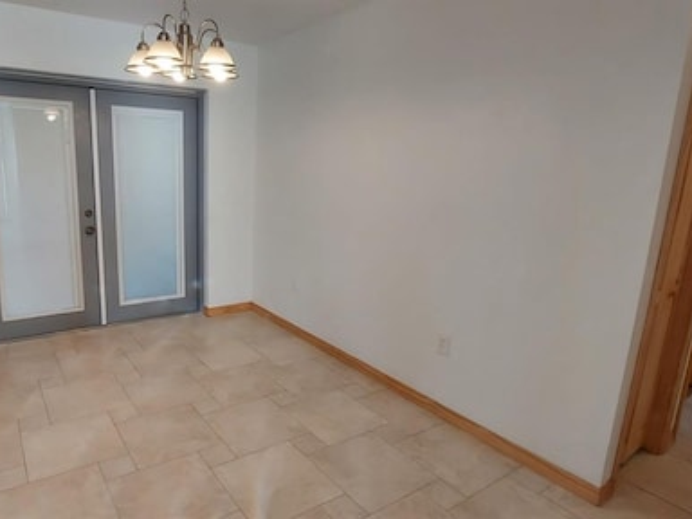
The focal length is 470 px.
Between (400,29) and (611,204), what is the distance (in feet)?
5.05

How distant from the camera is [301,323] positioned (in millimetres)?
3909

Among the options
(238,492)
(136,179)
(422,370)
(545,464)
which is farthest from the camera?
(136,179)

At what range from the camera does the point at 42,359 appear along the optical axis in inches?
120

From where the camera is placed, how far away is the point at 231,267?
4.32 m

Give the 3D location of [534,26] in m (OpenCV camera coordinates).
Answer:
(0.82, -1.04, 2.27)

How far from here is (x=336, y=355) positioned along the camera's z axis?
11.7 ft

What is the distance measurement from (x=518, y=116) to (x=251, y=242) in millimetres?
2685

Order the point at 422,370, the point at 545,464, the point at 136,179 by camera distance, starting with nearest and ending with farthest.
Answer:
the point at 545,464
the point at 422,370
the point at 136,179

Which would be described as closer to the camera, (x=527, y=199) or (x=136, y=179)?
(x=527, y=199)

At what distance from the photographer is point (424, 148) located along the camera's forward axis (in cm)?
278

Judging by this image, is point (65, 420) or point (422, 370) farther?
point (422, 370)

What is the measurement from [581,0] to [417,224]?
49.9 inches

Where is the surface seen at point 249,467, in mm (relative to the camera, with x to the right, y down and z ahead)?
(-468, 992, 2200)

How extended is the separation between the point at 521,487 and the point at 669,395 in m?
0.92

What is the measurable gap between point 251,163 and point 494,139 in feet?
7.78

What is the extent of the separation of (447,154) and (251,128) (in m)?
2.10

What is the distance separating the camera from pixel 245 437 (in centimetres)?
244

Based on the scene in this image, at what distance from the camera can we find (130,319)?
3.89 meters

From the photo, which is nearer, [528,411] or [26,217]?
[528,411]

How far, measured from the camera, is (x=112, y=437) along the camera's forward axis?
2.28 metres

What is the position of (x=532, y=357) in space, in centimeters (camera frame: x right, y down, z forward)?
(87, 47, 243)

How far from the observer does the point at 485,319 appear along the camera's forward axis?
102 inches
